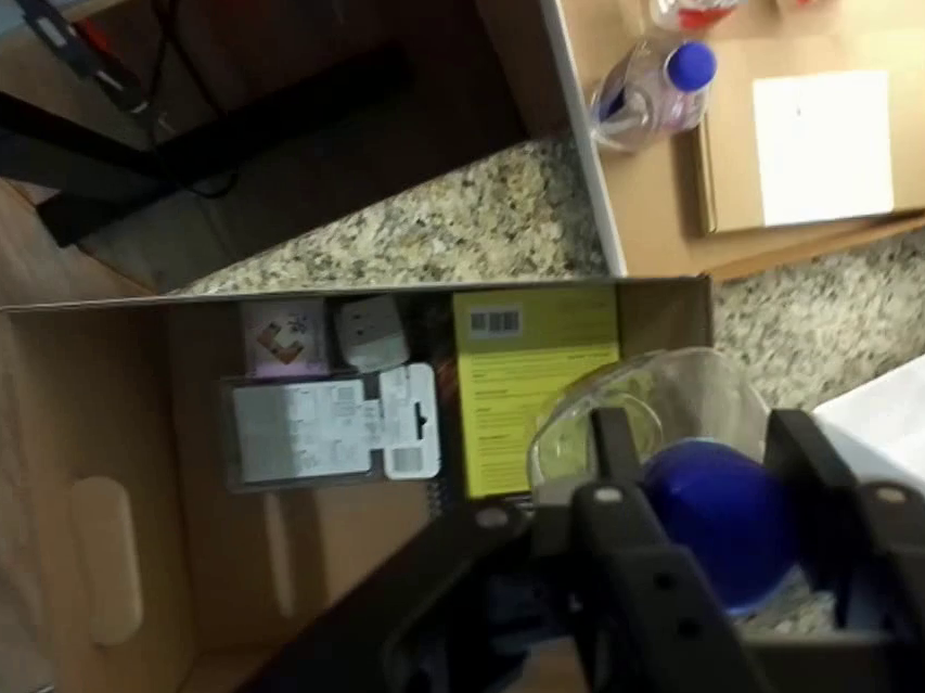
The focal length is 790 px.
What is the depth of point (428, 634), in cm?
9.7
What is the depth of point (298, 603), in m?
0.71
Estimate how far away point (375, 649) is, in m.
0.09
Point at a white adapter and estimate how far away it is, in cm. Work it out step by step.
Position in the image: (371, 337)
Edge pixels: (340, 344), (402, 326)
Apparent size = √((402 − 340)² + (344 − 326)²) = 65 px
Real size ≈ 5.1 cm
Distance from the camera = focal length × real size ÷ apparent size = 790 × 5.1 ÷ 65 = 62.0 cm
